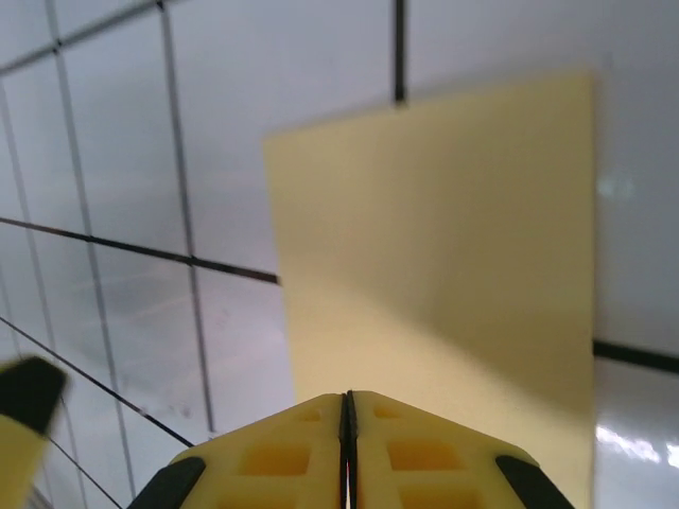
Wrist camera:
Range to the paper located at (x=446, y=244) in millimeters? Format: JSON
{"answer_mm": 106}

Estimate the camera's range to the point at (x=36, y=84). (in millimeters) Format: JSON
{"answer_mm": 239}

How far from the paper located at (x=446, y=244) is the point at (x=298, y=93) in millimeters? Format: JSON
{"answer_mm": 63}

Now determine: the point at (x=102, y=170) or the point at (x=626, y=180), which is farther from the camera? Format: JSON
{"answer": "point at (x=102, y=170)"}

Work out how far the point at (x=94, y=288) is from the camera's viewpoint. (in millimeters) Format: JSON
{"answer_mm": 247}

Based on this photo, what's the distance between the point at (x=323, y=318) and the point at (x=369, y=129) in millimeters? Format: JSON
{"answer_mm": 61}

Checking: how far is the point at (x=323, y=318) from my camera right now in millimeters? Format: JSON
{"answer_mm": 138}

